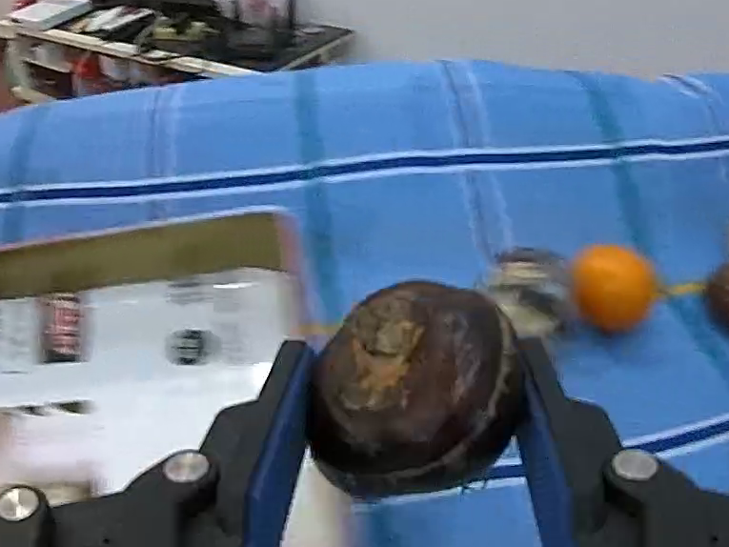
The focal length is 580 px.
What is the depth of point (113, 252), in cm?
22.8
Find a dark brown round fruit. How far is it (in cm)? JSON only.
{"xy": [414, 381], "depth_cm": 9.7}
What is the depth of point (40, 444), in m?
0.18
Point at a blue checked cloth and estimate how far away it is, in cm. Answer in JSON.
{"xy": [409, 149], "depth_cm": 28.6}
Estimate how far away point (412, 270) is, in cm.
27.1
